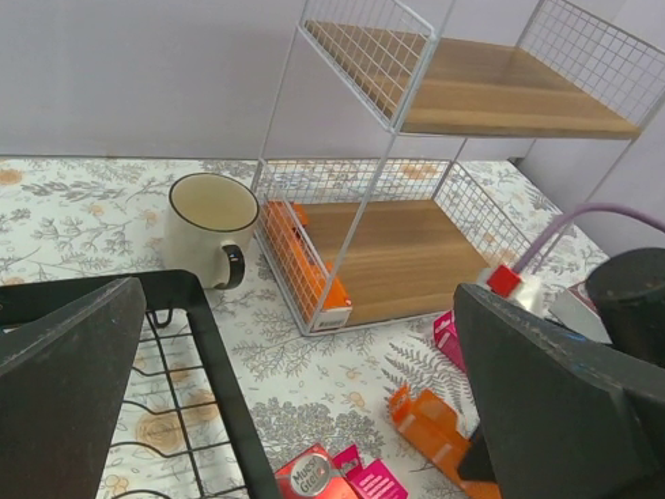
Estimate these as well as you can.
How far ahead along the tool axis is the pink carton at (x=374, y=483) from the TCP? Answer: 27 mm
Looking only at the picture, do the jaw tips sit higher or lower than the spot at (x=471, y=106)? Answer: lower
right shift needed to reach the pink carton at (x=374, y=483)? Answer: yep
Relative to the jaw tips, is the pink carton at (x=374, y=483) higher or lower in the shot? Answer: lower
